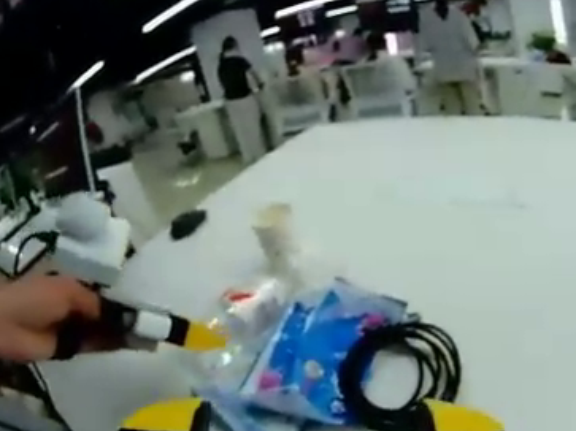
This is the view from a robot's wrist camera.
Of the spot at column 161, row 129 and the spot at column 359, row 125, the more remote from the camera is the spot at column 161, row 129.
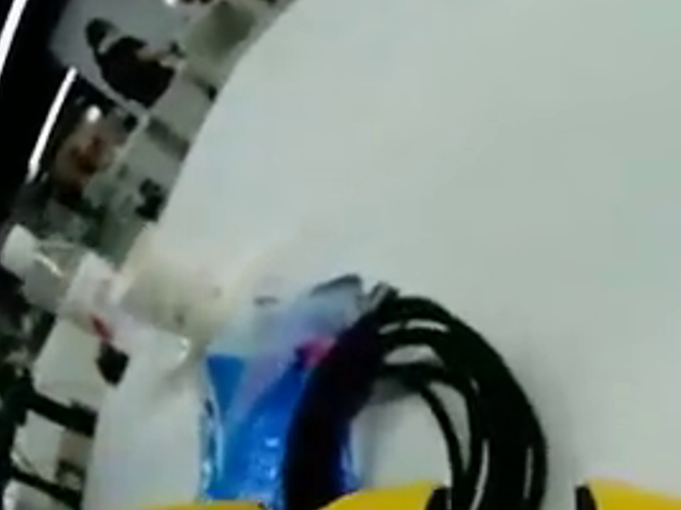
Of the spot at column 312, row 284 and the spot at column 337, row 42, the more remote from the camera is the spot at column 337, row 42.
